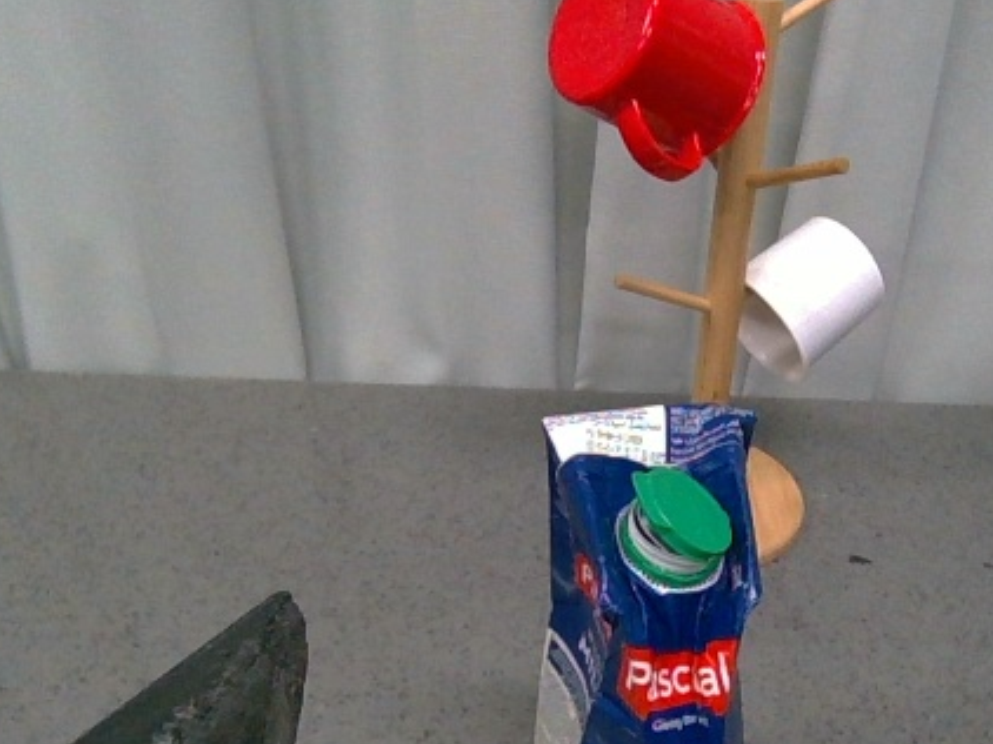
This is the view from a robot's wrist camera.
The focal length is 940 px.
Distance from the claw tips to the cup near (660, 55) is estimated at 33.3 cm.
